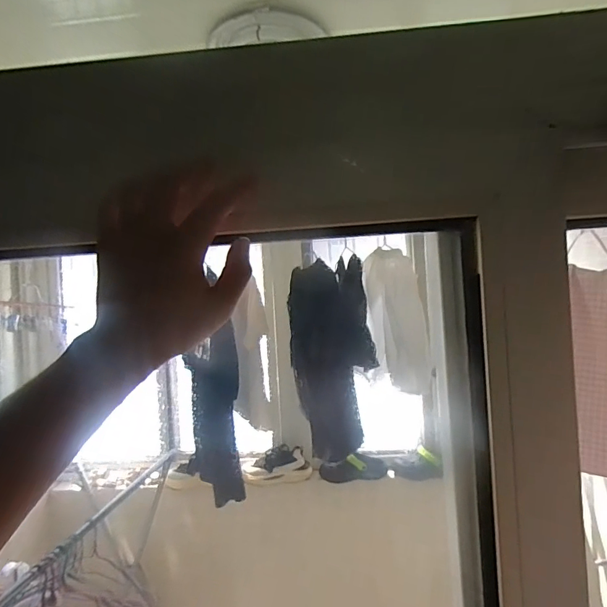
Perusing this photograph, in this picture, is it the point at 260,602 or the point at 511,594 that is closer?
the point at 511,594

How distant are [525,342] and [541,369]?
2.5 centimetres

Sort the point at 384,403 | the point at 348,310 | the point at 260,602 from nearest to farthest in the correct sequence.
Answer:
the point at 348,310 < the point at 384,403 < the point at 260,602

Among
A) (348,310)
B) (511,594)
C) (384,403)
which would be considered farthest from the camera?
(384,403)

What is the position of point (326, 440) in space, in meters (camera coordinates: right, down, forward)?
(0.071, 0.429, 1.307)

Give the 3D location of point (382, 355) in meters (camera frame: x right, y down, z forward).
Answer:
(0.271, 0.178, 1.434)

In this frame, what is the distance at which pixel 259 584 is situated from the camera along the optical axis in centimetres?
173.1

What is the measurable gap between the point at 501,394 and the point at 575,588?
165 mm

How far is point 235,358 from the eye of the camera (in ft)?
4.21

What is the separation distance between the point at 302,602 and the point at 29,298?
5.736 ft

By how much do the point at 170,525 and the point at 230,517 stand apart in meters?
0.24

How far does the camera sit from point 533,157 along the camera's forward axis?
331mm

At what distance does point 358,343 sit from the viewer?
4.201ft

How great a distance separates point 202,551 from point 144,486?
0.36 meters

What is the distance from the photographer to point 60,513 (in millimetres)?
1701

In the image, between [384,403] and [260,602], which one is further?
[260,602]

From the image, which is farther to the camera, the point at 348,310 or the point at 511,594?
the point at 348,310

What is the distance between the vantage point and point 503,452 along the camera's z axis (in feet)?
1.08

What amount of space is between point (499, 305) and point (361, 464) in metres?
1.55

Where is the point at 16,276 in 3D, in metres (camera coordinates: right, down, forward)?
(-1.206, -0.113, 1.756)

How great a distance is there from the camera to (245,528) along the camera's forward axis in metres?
1.75

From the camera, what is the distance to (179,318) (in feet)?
1.00

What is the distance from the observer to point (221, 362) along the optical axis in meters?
1.30
